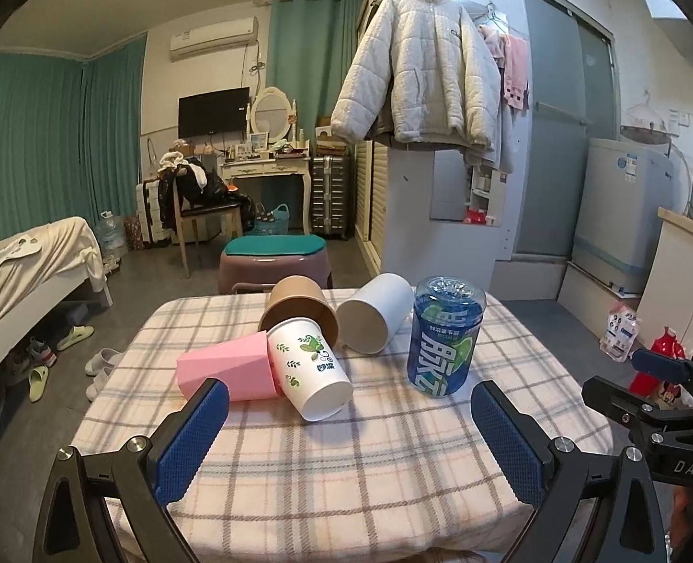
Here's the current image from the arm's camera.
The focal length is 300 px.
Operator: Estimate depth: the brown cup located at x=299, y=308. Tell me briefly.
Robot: 302 mm or so.
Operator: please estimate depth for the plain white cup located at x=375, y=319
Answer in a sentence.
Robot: I'd say 323 mm.
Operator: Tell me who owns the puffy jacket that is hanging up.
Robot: I can't tell from the photo who owns the jacket.
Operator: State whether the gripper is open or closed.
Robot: It is open.
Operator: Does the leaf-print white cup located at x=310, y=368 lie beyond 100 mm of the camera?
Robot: yes
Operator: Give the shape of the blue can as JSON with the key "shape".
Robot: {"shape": "cylinder"}
